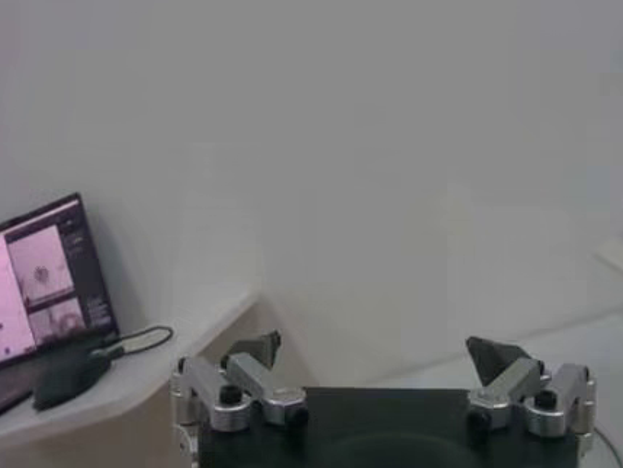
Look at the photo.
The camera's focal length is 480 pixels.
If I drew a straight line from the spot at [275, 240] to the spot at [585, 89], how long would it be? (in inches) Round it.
20 in
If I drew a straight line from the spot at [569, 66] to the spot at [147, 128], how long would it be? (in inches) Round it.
26 in
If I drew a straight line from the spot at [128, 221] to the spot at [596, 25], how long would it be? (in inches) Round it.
31 in
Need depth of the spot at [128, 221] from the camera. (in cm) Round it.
86 cm
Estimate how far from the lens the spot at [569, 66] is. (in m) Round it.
0.61 m
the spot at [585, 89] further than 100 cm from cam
Nope
